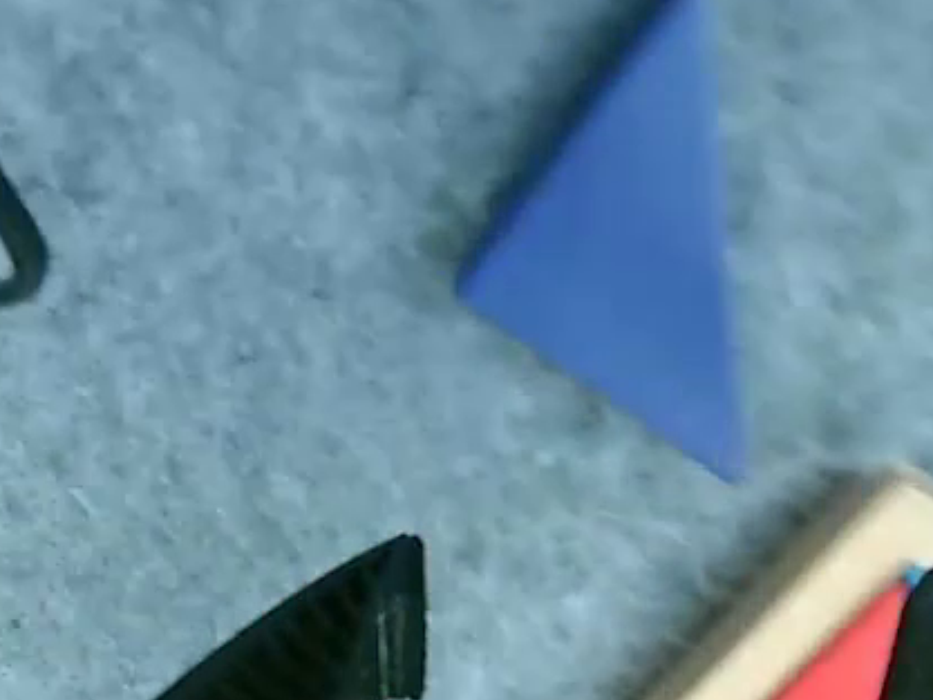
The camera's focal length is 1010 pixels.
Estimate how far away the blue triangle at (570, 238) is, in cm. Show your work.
True size ≈ 2.8 cm
Opposite edges: (482, 246), (723, 225)
Size in pixels = √((723 − 482)² + (246 − 225)²) = 242 px
Distance = focal length × true size / size in pixels = 1010 × 2.8 / 242 = 11.7 cm
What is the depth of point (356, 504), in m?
0.150
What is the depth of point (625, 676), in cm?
16.2
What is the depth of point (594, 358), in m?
0.126
